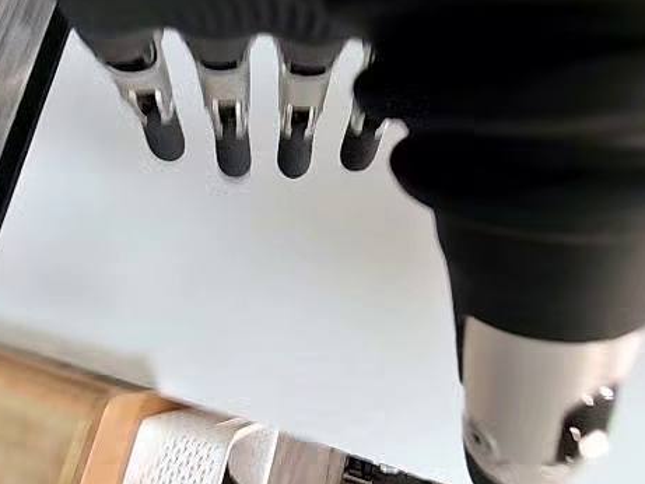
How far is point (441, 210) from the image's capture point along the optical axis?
7.5 centimetres

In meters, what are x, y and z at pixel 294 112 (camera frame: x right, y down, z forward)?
(-0.010, -0.045, 0.156)

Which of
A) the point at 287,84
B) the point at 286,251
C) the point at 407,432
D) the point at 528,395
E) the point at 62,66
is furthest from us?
the point at 62,66

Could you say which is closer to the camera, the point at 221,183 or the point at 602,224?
the point at 602,224

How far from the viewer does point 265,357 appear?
53.0 cm

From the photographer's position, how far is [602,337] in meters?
0.077

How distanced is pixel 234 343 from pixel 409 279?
231 millimetres

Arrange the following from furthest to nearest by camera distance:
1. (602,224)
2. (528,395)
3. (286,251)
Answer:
1. (286,251)
2. (528,395)
3. (602,224)

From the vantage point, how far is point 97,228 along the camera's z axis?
0.631 meters

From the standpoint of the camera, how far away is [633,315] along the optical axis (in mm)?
75

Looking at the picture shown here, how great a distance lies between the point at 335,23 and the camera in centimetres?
6.6

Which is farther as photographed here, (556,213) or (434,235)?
(434,235)

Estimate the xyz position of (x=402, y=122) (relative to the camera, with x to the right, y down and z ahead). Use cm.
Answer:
(1.2, -1.9, 7.0)

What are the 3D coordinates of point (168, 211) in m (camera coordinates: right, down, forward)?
(-0.218, -0.042, 0.614)

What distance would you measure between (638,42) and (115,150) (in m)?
0.710

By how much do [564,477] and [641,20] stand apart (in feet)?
0.322

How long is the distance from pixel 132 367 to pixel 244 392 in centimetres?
16.2

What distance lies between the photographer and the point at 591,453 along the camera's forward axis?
9.4 cm

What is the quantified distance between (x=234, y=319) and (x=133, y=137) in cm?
32.6

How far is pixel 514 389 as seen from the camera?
3.63 inches

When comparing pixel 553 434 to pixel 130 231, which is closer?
pixel 553 434

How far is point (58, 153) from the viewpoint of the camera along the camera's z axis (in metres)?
0.679

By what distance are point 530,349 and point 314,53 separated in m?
0.095
